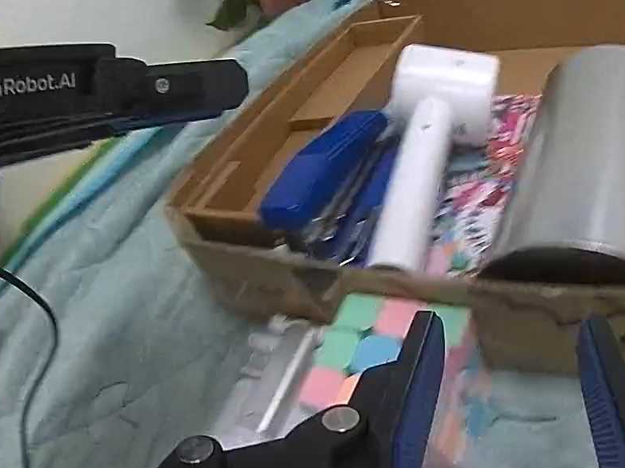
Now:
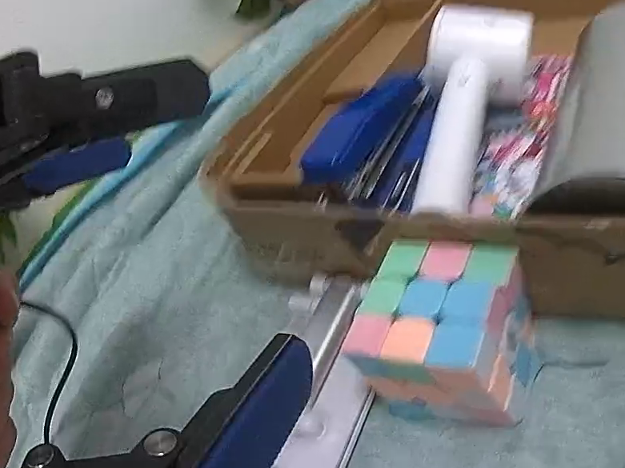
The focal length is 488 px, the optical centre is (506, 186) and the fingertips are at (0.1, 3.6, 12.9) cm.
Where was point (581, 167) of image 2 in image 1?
[536, 234]
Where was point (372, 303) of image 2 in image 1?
[326, 356]
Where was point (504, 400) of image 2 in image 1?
[455, 454]
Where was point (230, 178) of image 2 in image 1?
[192, 210]
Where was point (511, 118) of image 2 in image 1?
[475, 160]
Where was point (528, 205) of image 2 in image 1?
[483, 264]
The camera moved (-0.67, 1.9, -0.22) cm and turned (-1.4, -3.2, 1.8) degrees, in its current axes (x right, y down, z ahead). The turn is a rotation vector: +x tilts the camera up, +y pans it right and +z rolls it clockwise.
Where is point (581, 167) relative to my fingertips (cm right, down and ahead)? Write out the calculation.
In image 1: (536, 234)
Lens distortion: small
Corrected for the turn = (536, 234) rotated by (1.4, 3.2, -1.8) degrees = (565, 221)
Shift in y = 221 − 167 = 54 px
Pixels from centre = 221 − 186 = 35 px
Depth = (focal length × move down − pixels from centre × move ahead) / shift = (488 × 1.9 − 35 × (-0.22)) / 54 = (927.2 − (-7.7)) / 54 = 934.9 / 54 = 17.3 cm
Right of the camera = (x − centre x) × depth / focal length = (581 − 506) × 17.3 / 488 = 2.7 cm
Down from the camera = (y − centre y) × depth / focal length = (167 − 186) × 17.3 / 488 = -0.7 cm
Offset = (right, down, depth) − fingertips = (2.7, -0.7, 17.3) − (0.1, 3.6, 12.9) = (2.6, -4.3, 4.4) cm
Between the fingers? no
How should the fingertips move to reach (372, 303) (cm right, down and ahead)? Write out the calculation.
In image 1: (326, 356)
Lens distortion: too large to triangulate
Depth ≈ 18.2 cm
Right of the camera ≈ -5.3 cm
Down from the camera ≈ 4.6 cm
Offset = (right, down, depth) − fingertips = (-5.3, 4.6, 18.2) − (0.1, 3.6, 12.9) = (-5.4, 1.0, 5.3) cm
Between the fingers? no
